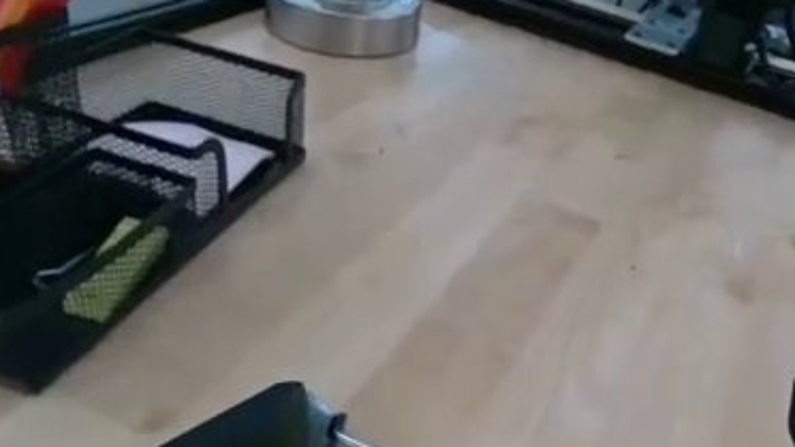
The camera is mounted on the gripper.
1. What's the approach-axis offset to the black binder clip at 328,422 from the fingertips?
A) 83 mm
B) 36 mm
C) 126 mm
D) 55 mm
C
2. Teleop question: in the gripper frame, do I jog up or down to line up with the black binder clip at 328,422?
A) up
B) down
B
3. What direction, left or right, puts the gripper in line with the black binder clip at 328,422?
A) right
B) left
B
